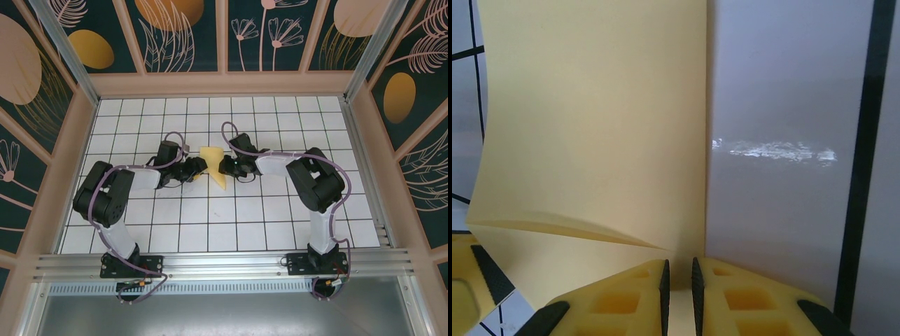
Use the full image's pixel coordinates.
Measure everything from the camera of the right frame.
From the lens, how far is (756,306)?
7.1 centimetres

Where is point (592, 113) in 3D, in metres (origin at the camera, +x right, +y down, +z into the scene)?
(-0.035, -0.024, 0.115)

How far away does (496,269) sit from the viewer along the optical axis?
126 millimetres

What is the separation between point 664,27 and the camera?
91 millimetres

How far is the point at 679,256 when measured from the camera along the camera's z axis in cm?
9.9

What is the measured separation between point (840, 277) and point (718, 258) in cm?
3.5

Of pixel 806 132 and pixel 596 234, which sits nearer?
pixel 806 132

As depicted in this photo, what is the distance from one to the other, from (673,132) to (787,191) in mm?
41

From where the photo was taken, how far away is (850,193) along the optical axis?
0.220ft

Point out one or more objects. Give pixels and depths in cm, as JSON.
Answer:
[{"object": "sheet", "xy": [593, 126], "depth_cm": 11.6}]

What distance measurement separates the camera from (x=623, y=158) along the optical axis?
10.8cm

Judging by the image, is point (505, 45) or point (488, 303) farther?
point (505, 45)

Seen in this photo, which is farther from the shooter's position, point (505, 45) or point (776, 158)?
point (505, 45)

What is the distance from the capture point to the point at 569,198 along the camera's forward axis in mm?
131

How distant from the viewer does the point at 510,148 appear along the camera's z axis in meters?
0.152

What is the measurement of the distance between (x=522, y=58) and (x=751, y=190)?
0.422ft

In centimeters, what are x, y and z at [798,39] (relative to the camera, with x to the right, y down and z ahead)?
(3.1, -3.3, 6.9)

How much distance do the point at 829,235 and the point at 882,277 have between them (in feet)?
0.047
